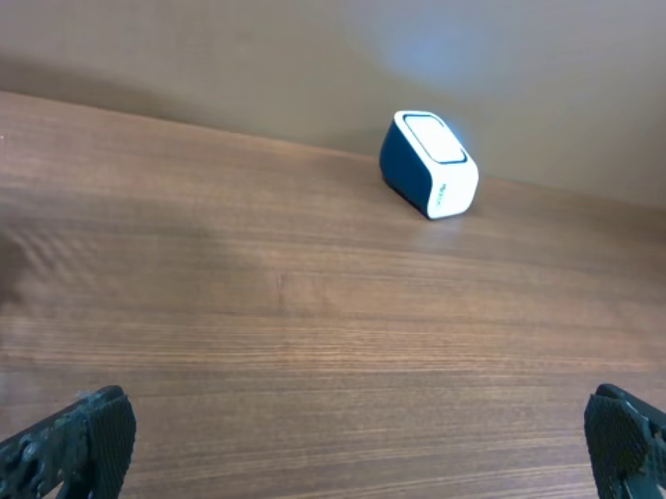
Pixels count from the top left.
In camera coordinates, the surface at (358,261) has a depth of 42.9 centimetres.
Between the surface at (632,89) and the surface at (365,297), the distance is 58.3 centimetres.
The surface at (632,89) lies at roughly 65.7 centimetres from the camera.
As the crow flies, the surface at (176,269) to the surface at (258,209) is 12.3 centimetres.
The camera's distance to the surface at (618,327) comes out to 45.1 centimetres.
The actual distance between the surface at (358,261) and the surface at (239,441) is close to 21.2 centimetres.
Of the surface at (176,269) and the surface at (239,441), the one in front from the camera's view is the surface at (239,441).
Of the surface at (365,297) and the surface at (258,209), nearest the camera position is the surface at (365,297).
